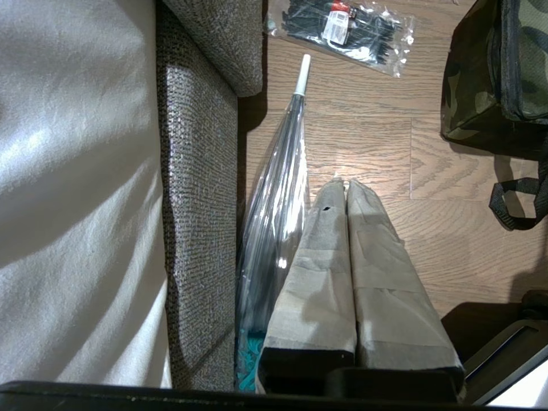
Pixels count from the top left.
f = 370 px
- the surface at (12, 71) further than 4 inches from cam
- yes
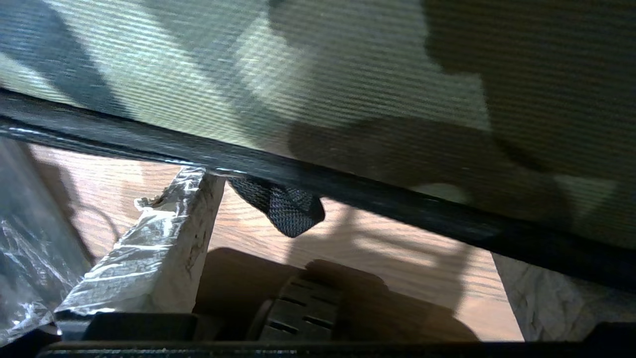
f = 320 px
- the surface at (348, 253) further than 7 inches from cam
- yes
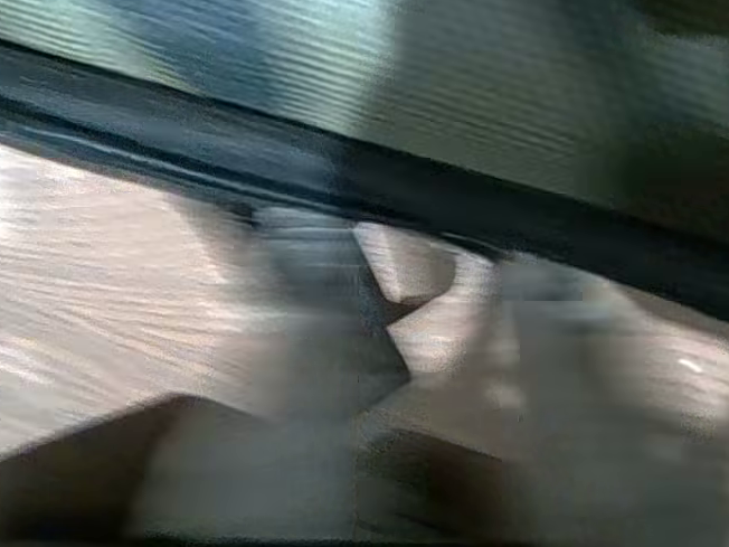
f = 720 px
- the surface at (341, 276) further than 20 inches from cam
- no
